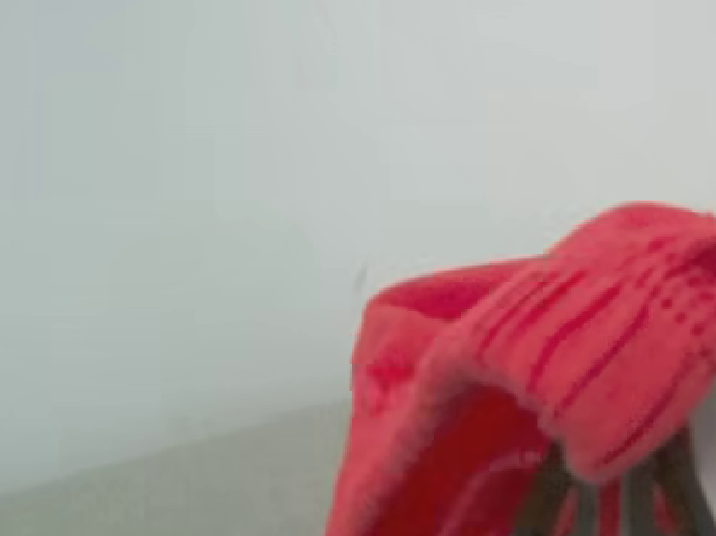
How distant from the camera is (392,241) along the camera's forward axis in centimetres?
55.4

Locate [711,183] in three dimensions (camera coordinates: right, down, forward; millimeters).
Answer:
(265, -70, 610)

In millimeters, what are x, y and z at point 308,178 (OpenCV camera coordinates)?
(-25, -51, 530)

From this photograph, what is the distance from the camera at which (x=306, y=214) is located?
535 mm

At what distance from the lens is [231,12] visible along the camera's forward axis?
49.5cm

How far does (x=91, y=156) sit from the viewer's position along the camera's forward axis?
0.497m

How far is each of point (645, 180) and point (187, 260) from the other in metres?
0.311

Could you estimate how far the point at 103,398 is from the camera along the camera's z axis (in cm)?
53.0

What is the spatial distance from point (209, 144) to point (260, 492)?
0.744ft

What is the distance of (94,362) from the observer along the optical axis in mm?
524

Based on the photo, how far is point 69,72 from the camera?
1.585ft

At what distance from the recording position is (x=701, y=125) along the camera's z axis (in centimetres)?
59.3

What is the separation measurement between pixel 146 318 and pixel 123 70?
0.132m

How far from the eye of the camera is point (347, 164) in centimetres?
53.3

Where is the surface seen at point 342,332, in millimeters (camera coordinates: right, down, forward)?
(-8, 41, 559)
